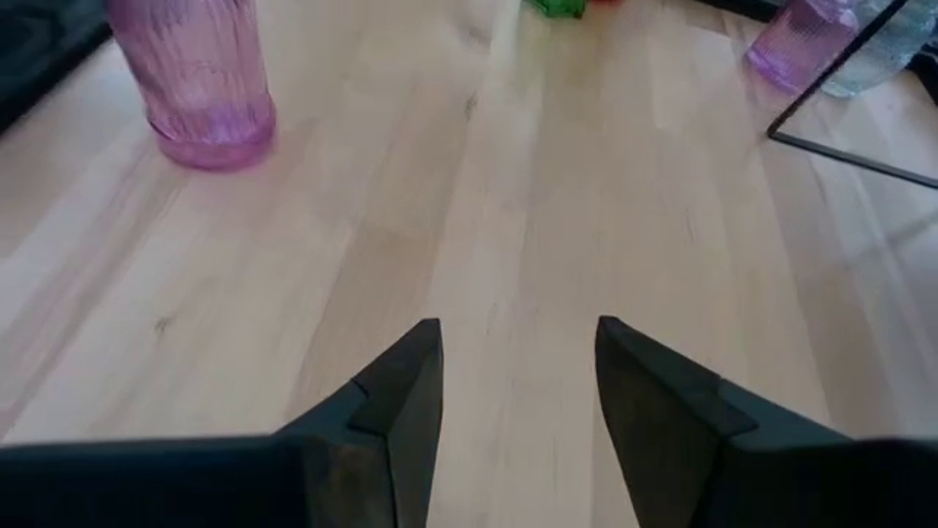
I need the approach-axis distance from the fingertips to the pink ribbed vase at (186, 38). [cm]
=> 13.2
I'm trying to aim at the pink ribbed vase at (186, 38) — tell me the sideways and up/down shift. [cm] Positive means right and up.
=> -13.4, 7.5
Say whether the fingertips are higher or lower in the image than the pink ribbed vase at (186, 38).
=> lower
